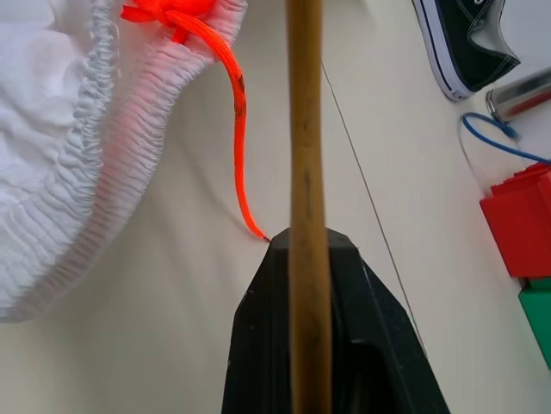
<question>Need depth of the spot at (479, 113) from the camera. I need it in cm.</question>
<answer>47.0</answer>
<question>Determine whether the spot at (472, 20) is positioned at a distance of less than 60 centimetres from the camera.</question>
<answer>yes</answer>
<question>Tell me how far into the scene the spot at (495, 244) sits, measured from the camera. I need it in cm.</question>
<answer>40.1</answer>
<question>what is distance of the spot at (32, 249) to the camera
I need it in cm.</question>
<answer>7.8</answer>
